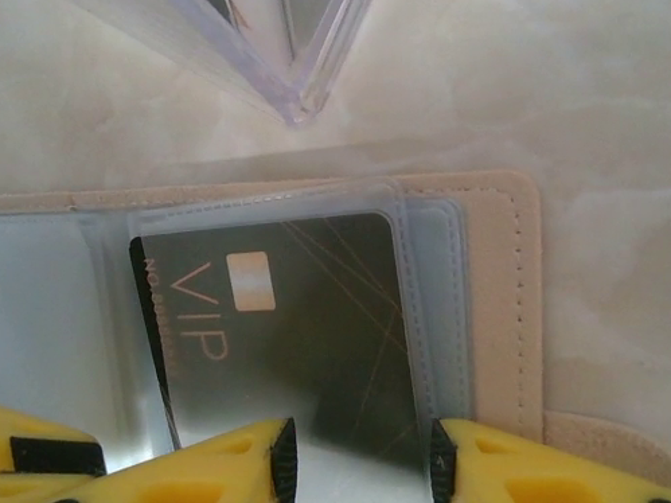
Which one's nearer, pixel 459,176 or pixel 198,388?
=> pixel 459,176
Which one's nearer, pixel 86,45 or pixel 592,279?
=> pixel 592,279
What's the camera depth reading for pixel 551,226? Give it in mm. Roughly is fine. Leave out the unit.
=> 84
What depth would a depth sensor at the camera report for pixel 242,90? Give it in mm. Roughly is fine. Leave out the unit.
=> 102
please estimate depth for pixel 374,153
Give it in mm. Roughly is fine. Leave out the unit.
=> 94
